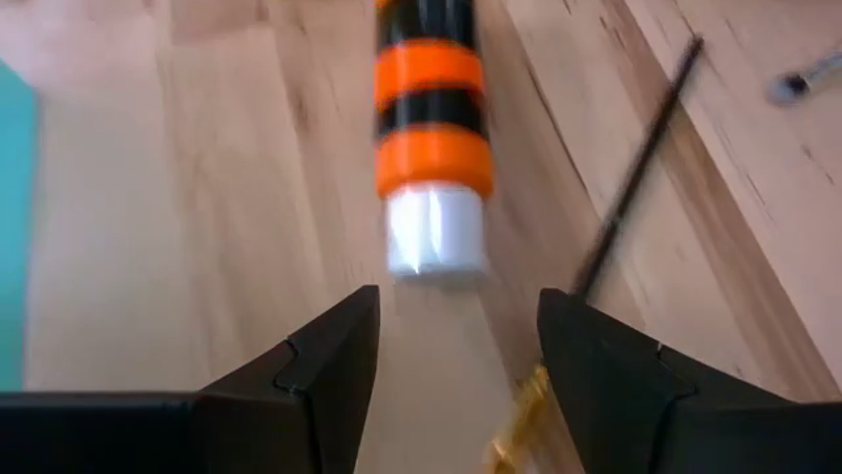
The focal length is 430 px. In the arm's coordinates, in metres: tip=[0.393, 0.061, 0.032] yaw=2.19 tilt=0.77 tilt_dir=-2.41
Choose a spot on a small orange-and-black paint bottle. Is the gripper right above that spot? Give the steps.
Small orange-and-black paint bottle: at (433, 78)
Spot straight below the gripper: (464, 330)
Offset right in the image ≈ -0.005 m
Offset up in the image ≈ 0.059 m
Image right, in the arm's axes = (cos(yaw), sin(yaw)) = (cos(2.19), sin(2.19)) = (-0.580, 0.814)
Image up, in the arm's axes = (-sin(yaw), cos(yaw)) = (-0.814, -0.580)
Move = offset right × image right + offset up × image up = -0.005 × (-0.580, 0.814) + 0.059 × (-0.814, -0.580) = (-0.045, -0.038) m
Goal = tip + move = (0.393, 0.061) + (-0.045, -0.038) = (0.348, 0.023) m
Distance to move = √((-0.045)² + (-0.038)²) = 0.059 m
Lined up (within 0.02 m)? 0.059 ≥ 0.02, so no
